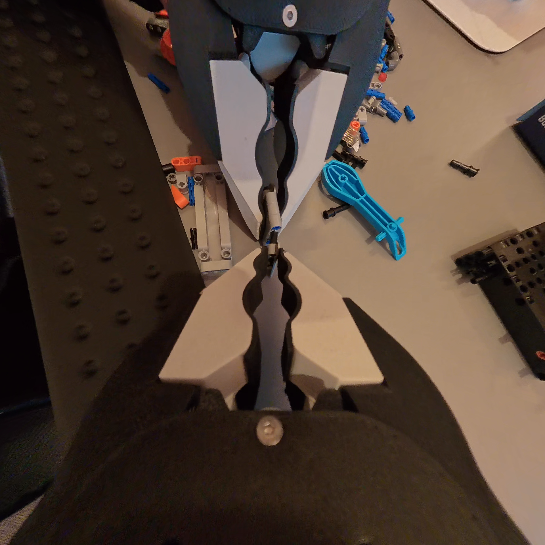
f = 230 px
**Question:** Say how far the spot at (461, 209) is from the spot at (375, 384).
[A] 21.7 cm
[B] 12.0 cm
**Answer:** A

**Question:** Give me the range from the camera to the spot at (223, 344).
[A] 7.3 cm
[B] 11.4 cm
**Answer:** A

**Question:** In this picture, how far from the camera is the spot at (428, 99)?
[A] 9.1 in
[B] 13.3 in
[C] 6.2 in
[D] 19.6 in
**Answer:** A

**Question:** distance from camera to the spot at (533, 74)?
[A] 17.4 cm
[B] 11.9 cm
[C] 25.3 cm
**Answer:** C

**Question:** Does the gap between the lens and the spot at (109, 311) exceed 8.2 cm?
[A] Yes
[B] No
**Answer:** A

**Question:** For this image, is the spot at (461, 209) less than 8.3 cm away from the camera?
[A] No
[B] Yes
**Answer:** A

